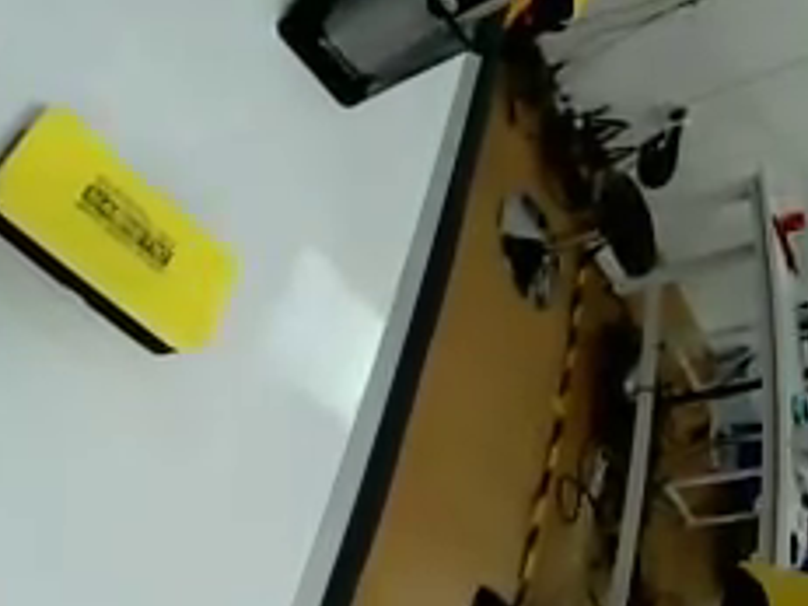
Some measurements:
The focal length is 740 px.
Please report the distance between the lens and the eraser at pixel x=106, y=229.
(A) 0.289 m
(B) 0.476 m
A

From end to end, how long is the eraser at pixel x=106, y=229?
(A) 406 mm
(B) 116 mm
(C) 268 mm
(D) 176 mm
B

